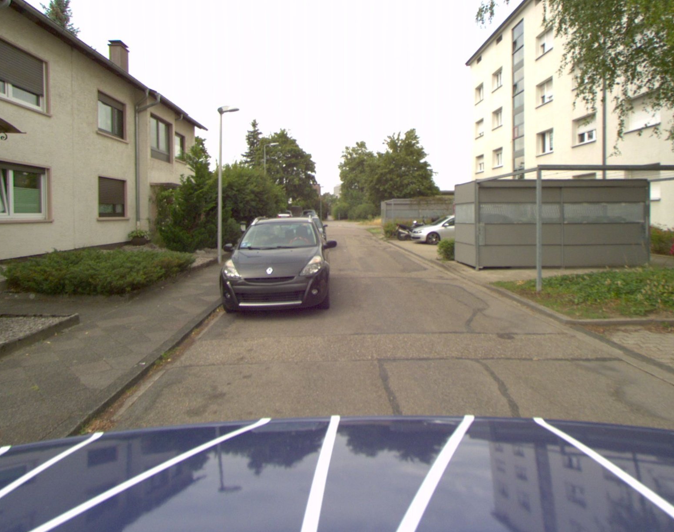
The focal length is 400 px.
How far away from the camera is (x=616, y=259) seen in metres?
10.1

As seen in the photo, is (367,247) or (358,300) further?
(367,247)

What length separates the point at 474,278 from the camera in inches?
389

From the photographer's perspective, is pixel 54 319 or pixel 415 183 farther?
pixel 415 183

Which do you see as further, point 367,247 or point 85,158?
point 367,247

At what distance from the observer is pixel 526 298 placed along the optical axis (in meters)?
7.27

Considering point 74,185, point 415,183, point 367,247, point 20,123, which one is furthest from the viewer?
point 415,183

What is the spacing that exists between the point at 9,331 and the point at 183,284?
3934 mm

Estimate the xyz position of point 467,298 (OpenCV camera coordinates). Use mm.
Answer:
(2600, 606, 7991)

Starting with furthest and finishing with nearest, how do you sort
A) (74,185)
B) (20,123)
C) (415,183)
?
(415,183) > (74,185) > (20,123)

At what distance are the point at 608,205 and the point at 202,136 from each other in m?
46.7

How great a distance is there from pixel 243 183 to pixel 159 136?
851 centimetres

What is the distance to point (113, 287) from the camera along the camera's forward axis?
6.44 m

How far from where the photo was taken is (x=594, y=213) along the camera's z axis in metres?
9.93

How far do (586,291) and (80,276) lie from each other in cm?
856

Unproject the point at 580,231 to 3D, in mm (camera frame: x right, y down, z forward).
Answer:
(6180, -886, 9959)

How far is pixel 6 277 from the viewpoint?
660 cm

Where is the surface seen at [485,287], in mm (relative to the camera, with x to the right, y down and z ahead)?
(3261, 448, 8773)

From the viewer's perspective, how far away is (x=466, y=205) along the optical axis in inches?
409

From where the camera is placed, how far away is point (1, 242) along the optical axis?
8808 millimetres

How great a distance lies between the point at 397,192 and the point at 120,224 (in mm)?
19191

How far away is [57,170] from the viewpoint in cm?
1042

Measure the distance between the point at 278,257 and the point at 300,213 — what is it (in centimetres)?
4547
